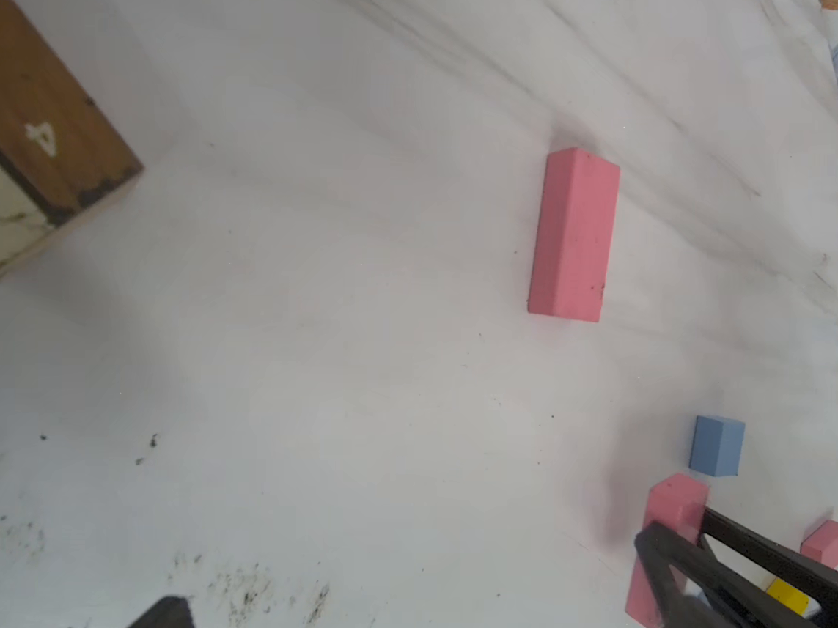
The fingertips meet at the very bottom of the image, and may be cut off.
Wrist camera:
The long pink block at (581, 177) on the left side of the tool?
No.
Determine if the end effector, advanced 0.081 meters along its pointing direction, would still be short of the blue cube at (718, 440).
Yes.
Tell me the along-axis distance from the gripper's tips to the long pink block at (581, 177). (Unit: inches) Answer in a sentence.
Along the gripper's pointing direction, the long pink block at (581, 177) lies ahead of the fingertips by 5.2 inches.
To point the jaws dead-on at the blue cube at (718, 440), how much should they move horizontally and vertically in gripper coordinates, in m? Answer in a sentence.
To line the gripper up with the blue cube at (718, 440) in its own frame, it should move 0.162 meters to the right and 0.081 meters down.
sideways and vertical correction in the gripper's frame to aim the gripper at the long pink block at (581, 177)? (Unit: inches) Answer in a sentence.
To line the gripper up with the long pink block at (581, 177) in its own frame, it should move 2.2 inches to the right and 2.3 inches up.
